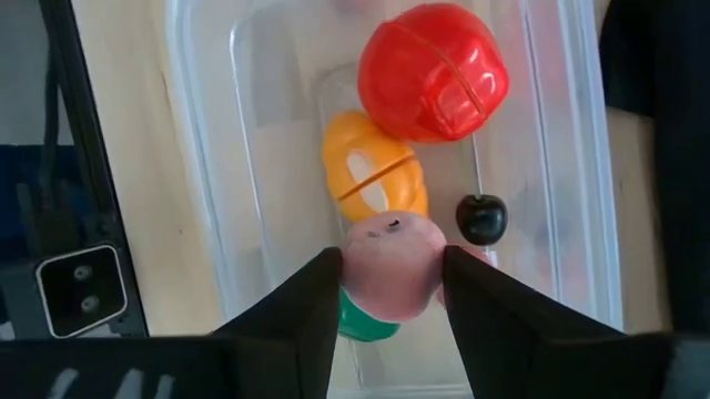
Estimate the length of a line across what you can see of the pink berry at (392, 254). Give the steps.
Physical size ≈ 3.2 cm
Edge pixels: (383, 319), (399, 212)
Size in the image = √((399 − 383)² + (319 − 212)²) = 108 px
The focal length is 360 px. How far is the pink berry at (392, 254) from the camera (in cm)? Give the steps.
Distance = focal length × physical size / size in the image = 360 × 3.2 / 108 = 10.7 cm
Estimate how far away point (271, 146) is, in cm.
20.9
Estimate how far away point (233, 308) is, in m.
0.22
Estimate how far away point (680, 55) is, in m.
0.15
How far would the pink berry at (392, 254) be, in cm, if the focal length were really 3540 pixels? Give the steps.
Distance = focal length × physical size / size in the image = 3540 × 3.2 / 108 = 104.9 cm
